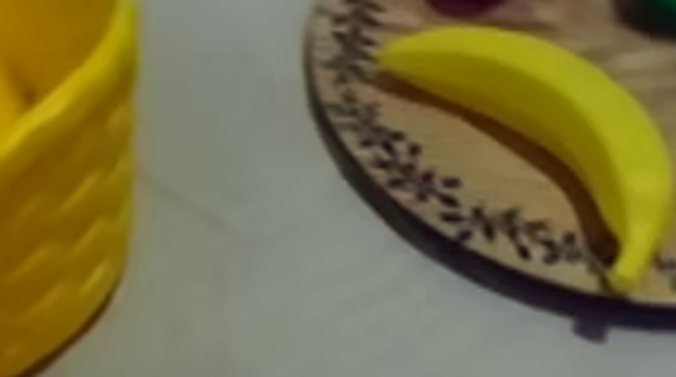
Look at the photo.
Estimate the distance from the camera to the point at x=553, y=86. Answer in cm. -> It's 36.1 centimeters away.
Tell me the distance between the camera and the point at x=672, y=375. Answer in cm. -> Around 31.5 centimeters.
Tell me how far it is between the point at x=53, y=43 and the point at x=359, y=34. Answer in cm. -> About 14.5 centimeters, straight-line.
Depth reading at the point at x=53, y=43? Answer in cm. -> Approximately 41.0 centimeters.
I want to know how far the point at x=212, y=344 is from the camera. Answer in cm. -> Close to 34.1 centimeters.
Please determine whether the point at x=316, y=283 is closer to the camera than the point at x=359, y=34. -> Yes.
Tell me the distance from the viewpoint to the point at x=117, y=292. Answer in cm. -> Somewhere near 36.0 centimeters.
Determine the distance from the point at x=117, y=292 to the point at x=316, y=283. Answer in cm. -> I get 8.0 centimeters.
